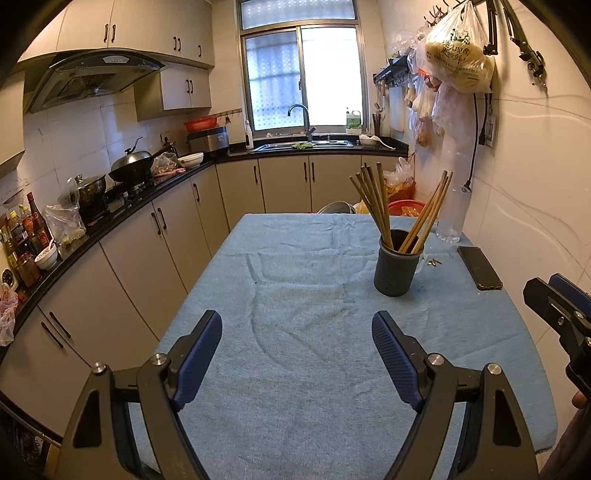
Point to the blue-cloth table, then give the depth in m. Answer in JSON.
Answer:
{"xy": [296, 351], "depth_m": 0.312}

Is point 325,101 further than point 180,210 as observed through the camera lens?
Yes

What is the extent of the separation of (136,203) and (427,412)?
1181mm

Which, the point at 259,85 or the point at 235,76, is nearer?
the point at 235,76

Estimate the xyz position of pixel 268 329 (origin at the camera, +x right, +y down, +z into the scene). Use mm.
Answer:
(-44, 121, 348)

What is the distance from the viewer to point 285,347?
1.041 feet

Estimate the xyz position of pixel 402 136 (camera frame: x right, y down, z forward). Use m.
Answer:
(0.790, -0.863, 1.376)

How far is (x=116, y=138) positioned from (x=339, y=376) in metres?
1.811

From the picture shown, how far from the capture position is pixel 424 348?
287 mm

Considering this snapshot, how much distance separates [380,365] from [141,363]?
114.5cm

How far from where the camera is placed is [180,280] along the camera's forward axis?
1249 millimetres

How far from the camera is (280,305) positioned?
391 millimetres

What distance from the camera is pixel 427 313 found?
13.54 inches

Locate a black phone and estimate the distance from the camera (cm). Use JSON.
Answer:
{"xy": [479, 268], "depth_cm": 40.8}

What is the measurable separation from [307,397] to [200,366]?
22.3cm

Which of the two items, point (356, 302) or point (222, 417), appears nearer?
point (222, 417)

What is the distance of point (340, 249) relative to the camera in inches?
20.63

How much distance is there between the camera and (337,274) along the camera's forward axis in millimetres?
449

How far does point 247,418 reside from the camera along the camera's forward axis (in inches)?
8.85

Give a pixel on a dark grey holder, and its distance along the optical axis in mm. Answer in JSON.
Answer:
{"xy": [397, 271], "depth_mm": 355}
